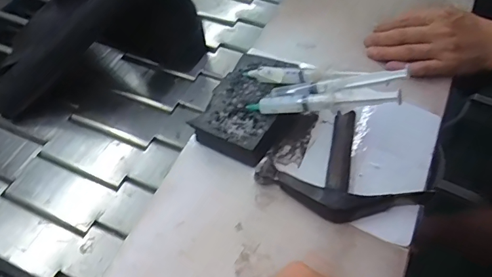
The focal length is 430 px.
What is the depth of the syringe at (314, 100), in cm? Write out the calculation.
Endpoints: (246, 108), (401, 94)
Real size ≈ 15.2 cm
Size in pixels = sqrt((401 - 246)^2 + (108 - 94)^2) = 156 px
Depth = focal length * real size / size in pixels = 430 * 15.2 / 156 = 41.9 cm
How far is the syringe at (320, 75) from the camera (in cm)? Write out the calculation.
Endpoints: (256, 68), (398, 72)
Real size ≈ 14.7 cm
Size in pixels = sqrt((398 - 256)^2 + (72 - 68)^2) = 142 px
Depth = focal length * real size / size in pixels = 430 * 14.7 / 142 = 44.5 cm
